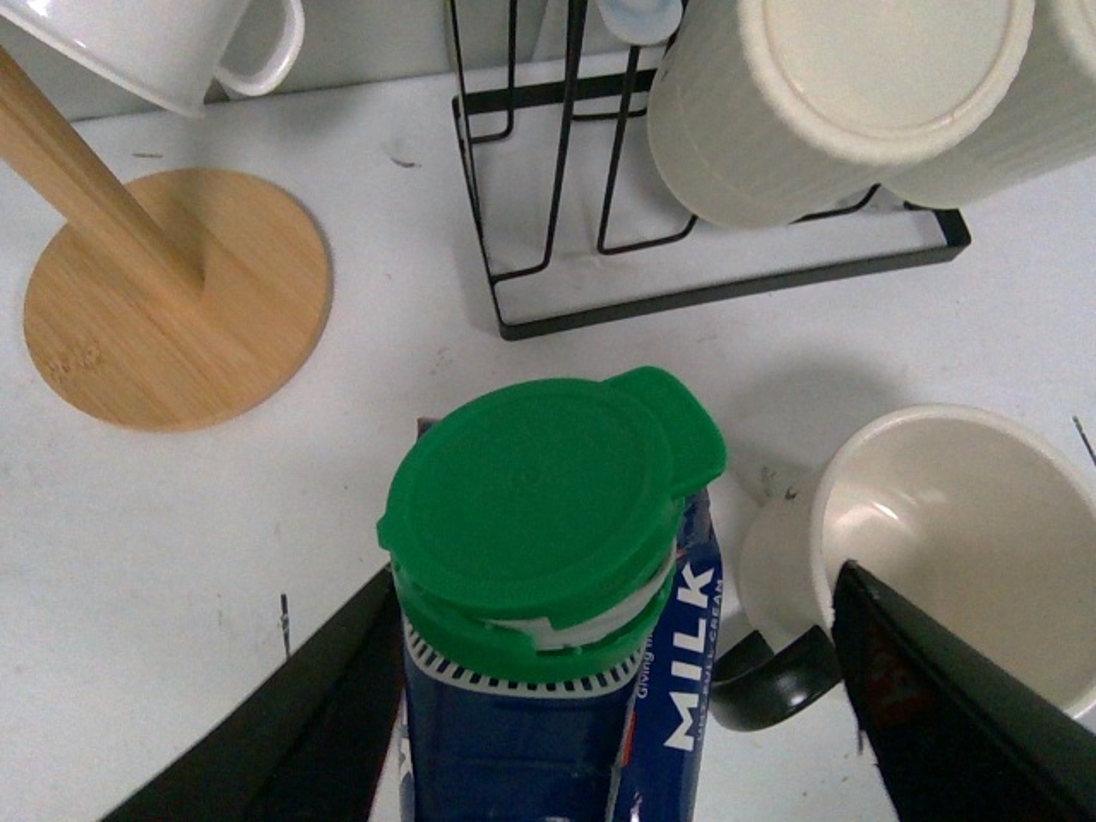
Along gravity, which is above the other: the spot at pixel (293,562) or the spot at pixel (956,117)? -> The spot at pixel (956,117).
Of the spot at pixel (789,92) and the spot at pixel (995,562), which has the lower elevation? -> The spot at pixel (995,562).
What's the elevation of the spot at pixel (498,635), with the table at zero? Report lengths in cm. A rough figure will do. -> 19 cm.
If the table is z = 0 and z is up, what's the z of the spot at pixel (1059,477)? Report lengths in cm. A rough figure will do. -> 8 cm.
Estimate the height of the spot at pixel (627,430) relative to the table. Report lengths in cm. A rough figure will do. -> 19 cm.
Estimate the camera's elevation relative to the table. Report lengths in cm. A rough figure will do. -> 27 cm.
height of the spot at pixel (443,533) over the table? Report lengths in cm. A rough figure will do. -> 19 cm.
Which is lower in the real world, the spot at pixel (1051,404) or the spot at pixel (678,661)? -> The spot at pixel (1051,404).
